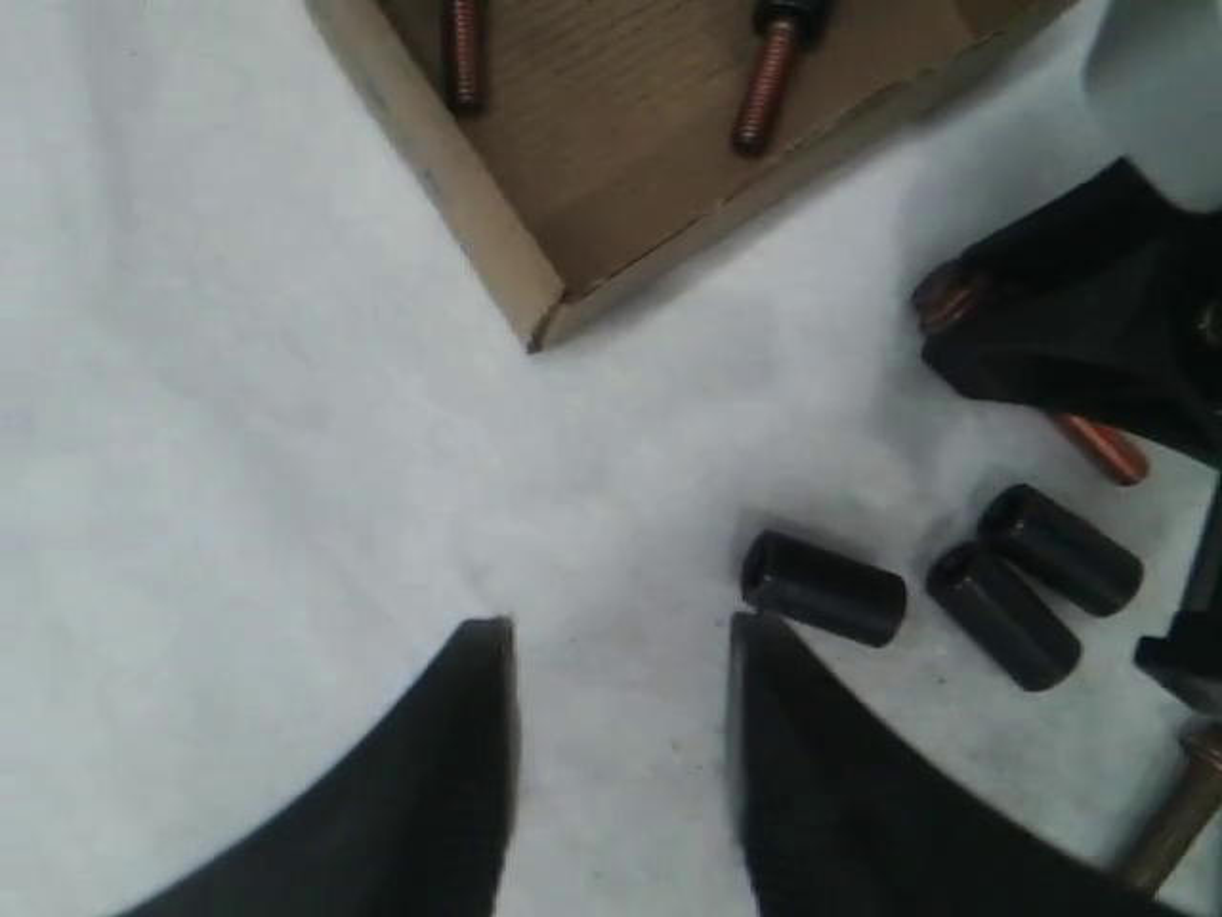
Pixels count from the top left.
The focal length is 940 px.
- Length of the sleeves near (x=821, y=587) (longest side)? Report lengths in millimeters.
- 38 millimeters
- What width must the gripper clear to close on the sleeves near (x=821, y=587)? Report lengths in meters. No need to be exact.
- 0.02 meters
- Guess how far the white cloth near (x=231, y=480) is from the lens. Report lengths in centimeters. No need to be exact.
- 20 centimeters
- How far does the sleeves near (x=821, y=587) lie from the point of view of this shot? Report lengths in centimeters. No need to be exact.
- 21 centimeters
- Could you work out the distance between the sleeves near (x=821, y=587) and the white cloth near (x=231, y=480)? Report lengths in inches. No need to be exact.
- 5 inches
